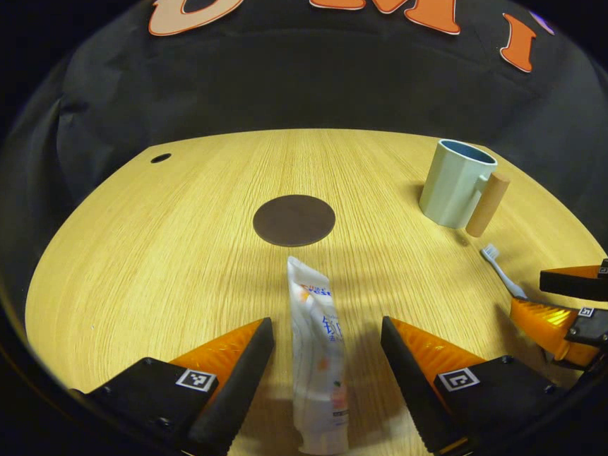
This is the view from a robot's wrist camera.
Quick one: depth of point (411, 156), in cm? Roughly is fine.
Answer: 43 cm
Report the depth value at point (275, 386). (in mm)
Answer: 118 mm
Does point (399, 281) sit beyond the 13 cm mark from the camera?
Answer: Yep
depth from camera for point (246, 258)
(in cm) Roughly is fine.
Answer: 21 cm
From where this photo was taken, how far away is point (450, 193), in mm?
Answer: 215 mm
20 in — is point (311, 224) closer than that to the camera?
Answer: Yep
